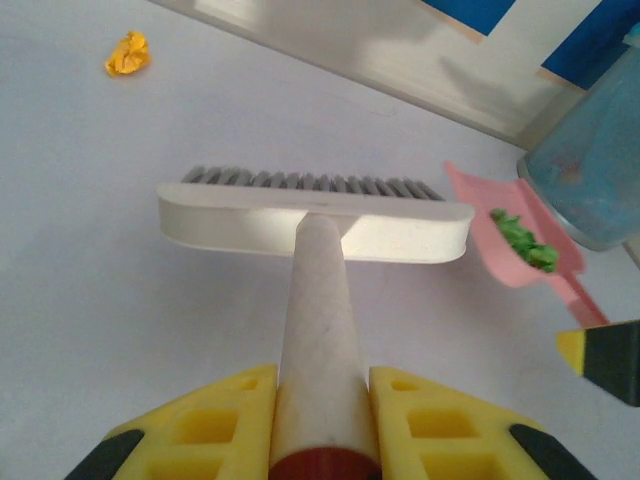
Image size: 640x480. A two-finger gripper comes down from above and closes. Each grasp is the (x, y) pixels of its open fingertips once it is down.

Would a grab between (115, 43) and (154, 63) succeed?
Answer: Yes

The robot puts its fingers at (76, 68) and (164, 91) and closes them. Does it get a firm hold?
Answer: No

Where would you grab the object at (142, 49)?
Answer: [[86, 45], [168, 72]]

